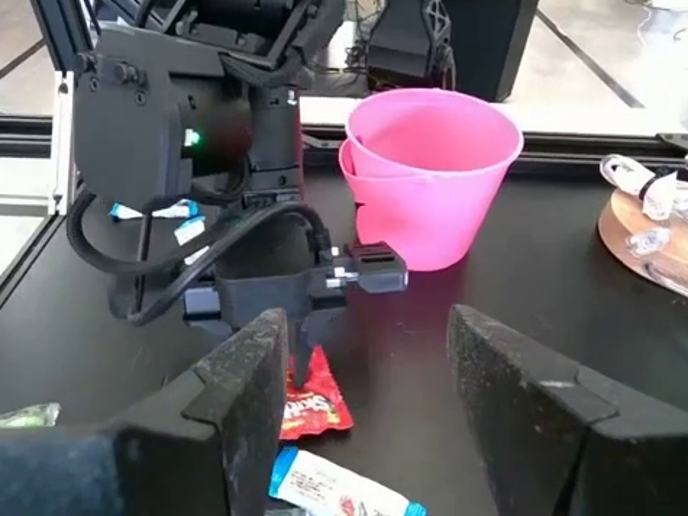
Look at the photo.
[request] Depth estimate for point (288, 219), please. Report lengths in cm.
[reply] 26.4
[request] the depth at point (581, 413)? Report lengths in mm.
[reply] 63
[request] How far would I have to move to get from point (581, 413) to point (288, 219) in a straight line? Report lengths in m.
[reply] 0.214
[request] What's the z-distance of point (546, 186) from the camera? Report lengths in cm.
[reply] 54.8
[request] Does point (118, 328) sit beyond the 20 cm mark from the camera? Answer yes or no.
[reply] yes
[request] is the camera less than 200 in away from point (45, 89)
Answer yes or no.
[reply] yes
